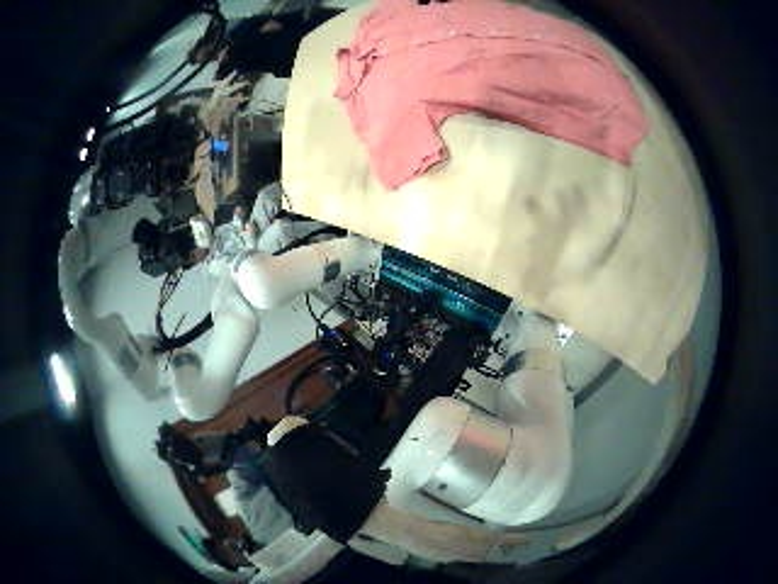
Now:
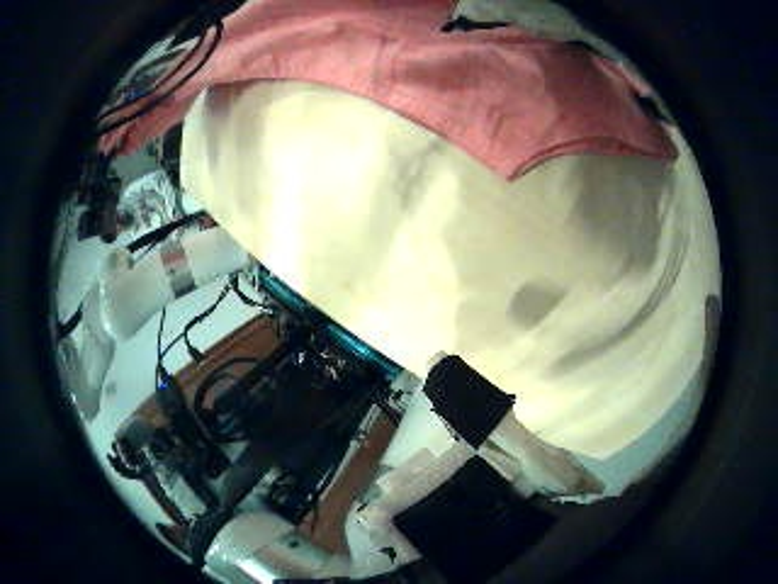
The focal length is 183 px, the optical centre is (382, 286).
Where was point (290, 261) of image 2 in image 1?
[439, 243]
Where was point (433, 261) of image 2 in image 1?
[522, 228]
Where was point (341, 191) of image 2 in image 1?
[479, 203]
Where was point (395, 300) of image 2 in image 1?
[506, 251]
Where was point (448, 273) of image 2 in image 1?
[529, 232]
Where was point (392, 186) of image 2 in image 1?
[503, 201]
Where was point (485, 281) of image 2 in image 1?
[543, 233]
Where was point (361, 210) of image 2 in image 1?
[489, 211]
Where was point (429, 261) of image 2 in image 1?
[520, 229]
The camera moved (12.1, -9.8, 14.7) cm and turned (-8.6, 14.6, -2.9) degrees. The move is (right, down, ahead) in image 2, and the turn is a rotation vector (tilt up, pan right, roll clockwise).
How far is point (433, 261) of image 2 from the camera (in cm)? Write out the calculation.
Same point in image 1: (522, 228)
Lens distortion: too large to triangulate
Depth by eye ≈ 10.7 cm
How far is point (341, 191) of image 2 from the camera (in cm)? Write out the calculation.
Same point in image 1: (479, 203)
Lens distortion: too large to triangulate
Depth by eye ≈ 11.5 cm
